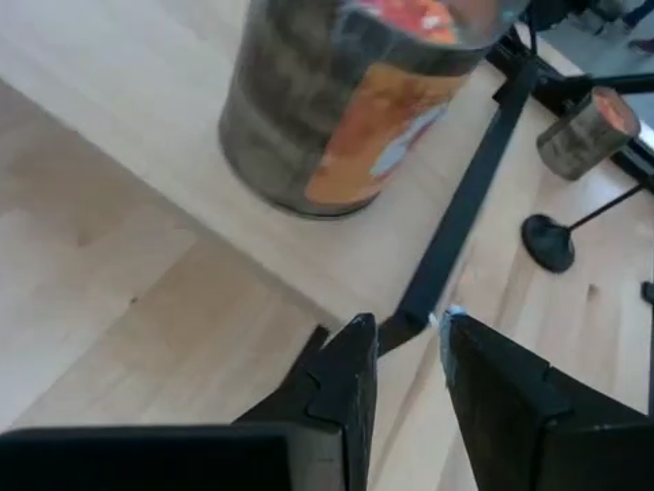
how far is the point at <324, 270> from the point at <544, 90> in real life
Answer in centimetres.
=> 57.1 cm
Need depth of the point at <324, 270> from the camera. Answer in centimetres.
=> 17.1 cm
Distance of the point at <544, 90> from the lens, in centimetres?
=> 59.6 cm
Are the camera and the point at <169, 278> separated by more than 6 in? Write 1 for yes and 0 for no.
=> 1
